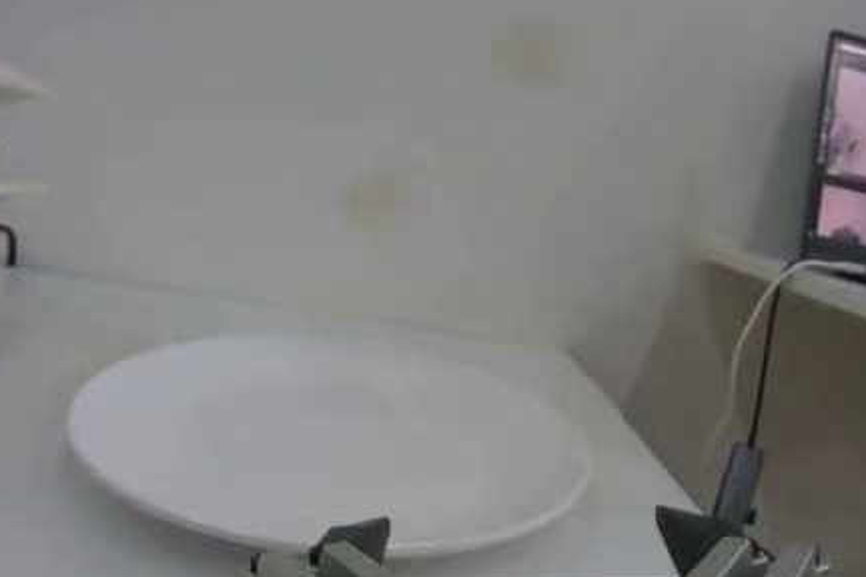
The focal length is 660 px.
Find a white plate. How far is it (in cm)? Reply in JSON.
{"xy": [265, 437], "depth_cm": 42.2}
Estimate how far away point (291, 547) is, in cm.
28.7
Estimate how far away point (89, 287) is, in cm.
67.2
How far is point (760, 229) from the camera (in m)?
0.80
